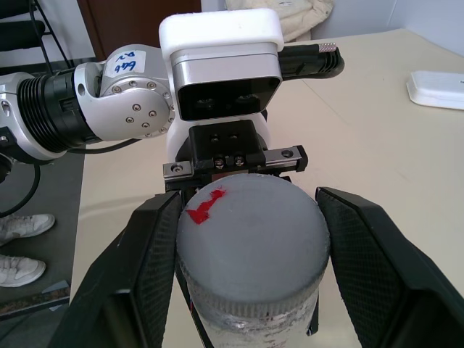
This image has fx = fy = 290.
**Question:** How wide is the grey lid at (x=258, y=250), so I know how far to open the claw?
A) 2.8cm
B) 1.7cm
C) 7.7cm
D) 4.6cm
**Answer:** D

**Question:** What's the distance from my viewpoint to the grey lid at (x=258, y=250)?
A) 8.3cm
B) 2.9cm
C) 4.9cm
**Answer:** A

